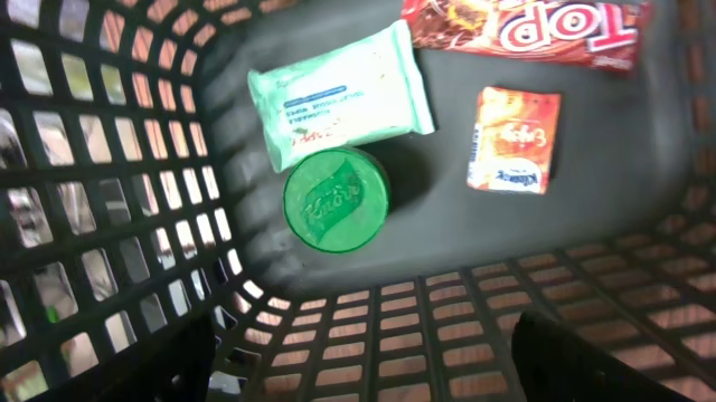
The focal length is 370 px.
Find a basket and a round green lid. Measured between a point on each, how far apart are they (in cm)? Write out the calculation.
Basket: pixel (130, 236), depth ≈ 20.7 cm
Round green lid: pixel (337, 183), depth ≈ 22.3 cm
Gap across the image ≈ 12.2 cm
Depth gap = 22.3 - 20.7 = 1.6 cm
Straight-line distance = √(gap across the image² + depth gap²) = √(12.2² + 1.6²) = 12.3 cm
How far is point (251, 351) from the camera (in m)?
0.240
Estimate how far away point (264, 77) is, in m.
0.276
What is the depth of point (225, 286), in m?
0.275
